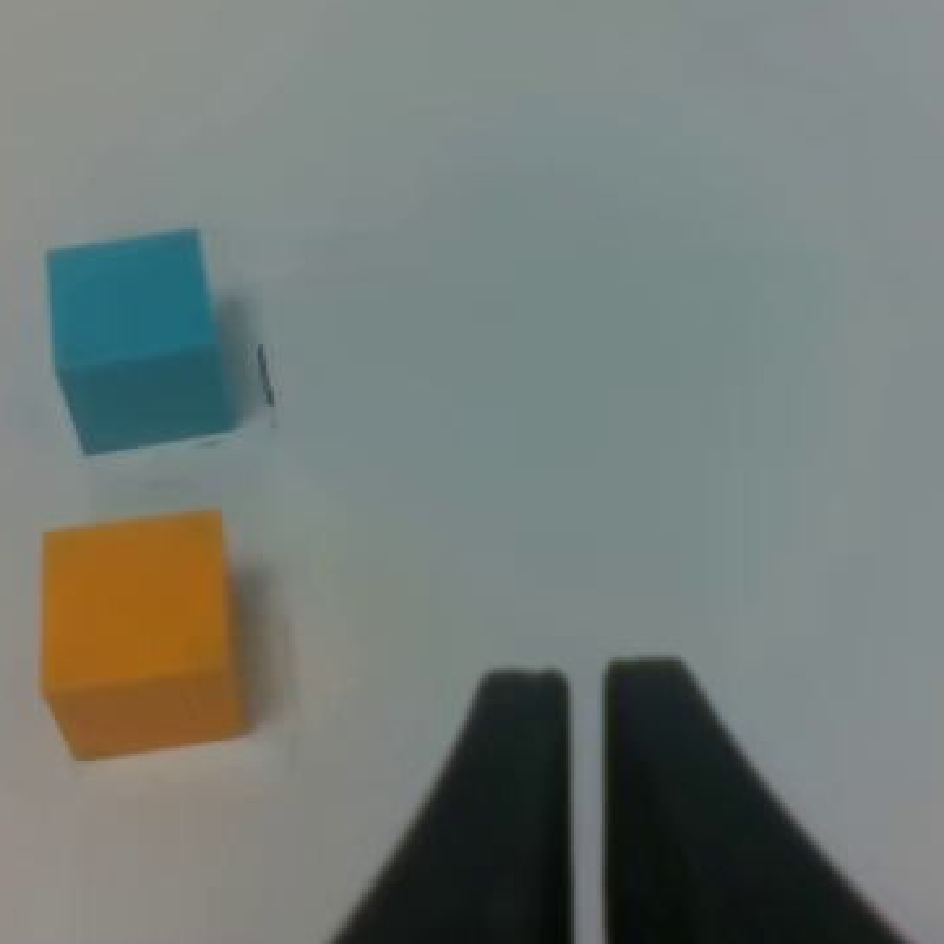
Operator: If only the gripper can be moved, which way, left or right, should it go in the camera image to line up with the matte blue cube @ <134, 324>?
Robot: Left
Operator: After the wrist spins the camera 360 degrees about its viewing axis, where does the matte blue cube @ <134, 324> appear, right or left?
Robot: Left
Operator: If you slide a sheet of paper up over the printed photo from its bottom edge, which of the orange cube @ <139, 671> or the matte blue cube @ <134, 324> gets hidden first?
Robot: The orange cube
